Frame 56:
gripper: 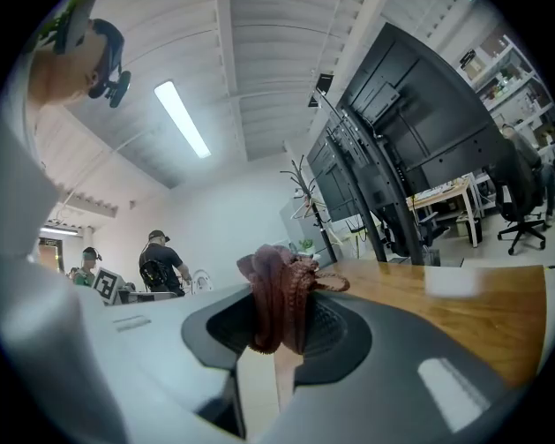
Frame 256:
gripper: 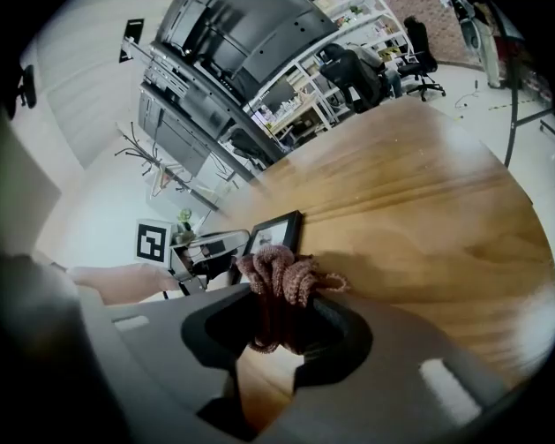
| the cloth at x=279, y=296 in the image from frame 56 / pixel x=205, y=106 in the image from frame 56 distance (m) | 2.2 |
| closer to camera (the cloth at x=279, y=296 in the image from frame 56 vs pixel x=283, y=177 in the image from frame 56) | cloth at x=279, y=296 in the image from frame 56 |
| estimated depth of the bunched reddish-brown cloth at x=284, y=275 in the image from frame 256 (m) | 0.1 |
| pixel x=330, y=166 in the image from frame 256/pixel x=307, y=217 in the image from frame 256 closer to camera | pixel x=307, y=217 in the image from frame 256 |
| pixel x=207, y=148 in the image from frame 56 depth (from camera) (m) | 1.6 |
